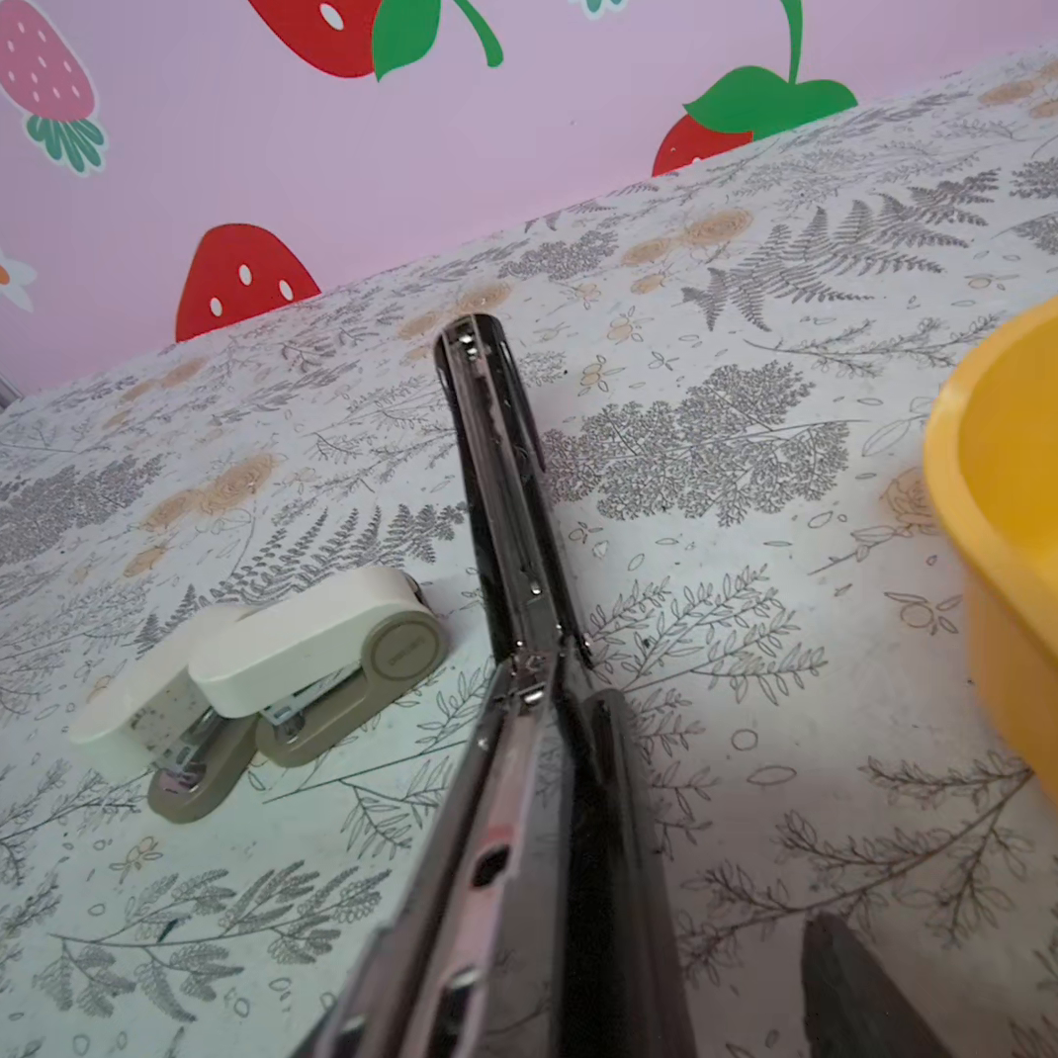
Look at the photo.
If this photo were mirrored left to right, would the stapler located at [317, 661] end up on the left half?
No
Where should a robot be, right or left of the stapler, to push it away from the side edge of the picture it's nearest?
Left
